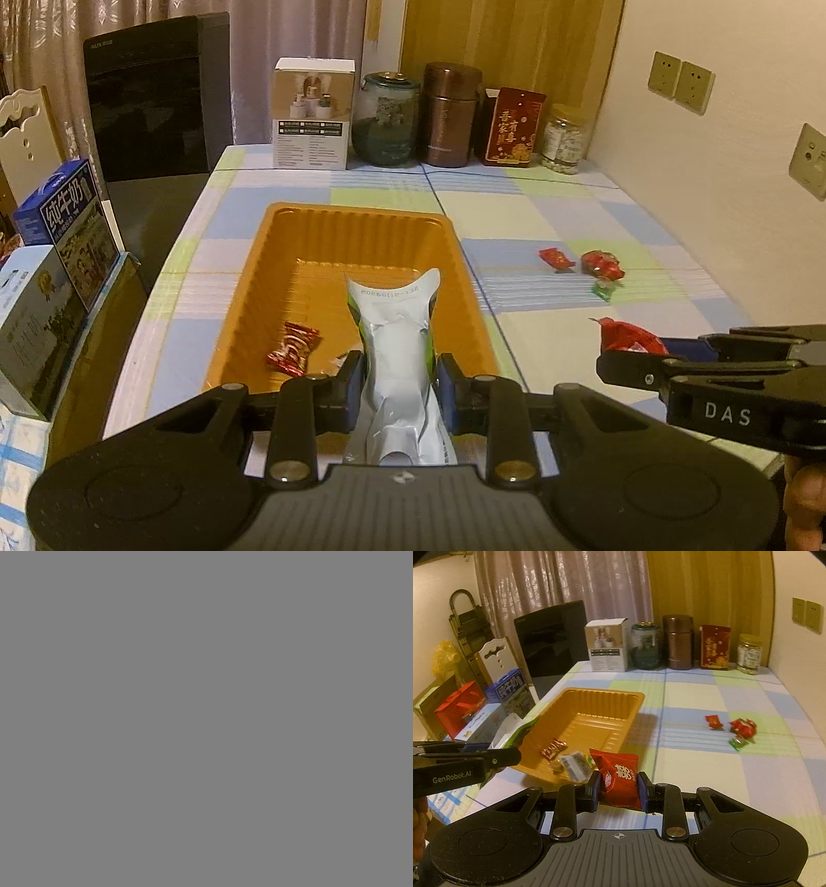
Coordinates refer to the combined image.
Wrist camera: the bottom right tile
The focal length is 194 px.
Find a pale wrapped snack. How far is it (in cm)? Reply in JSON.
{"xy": [574, 764], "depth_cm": 34.2}
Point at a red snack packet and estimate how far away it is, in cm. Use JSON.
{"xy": [619, 778], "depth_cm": 12.4}
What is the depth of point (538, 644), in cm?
89.1
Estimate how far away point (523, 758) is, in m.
0.356
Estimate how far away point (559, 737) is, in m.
0.445
